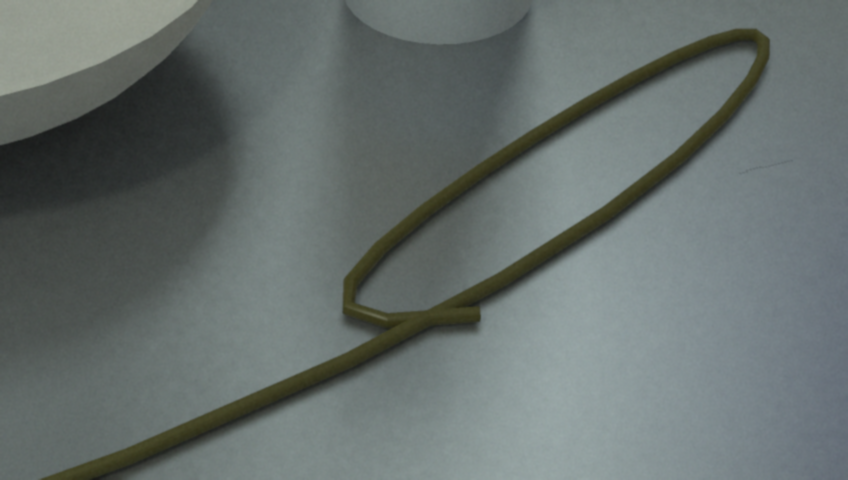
please estimate depth for the surface at <58, 98> 38.5 cm
What's the distance from my viewpoint to the surface at <655, 176>? 42.4 cm
Check the photo: how much farther is the surface at <397, 20> than the surface at <162, 45>? 6.8 cm
What's the z-distance of the surface at <43, 190> from the camera? 41.8 cm
What distance is the surface at <754, 174> from the camera at? 43.1 cm
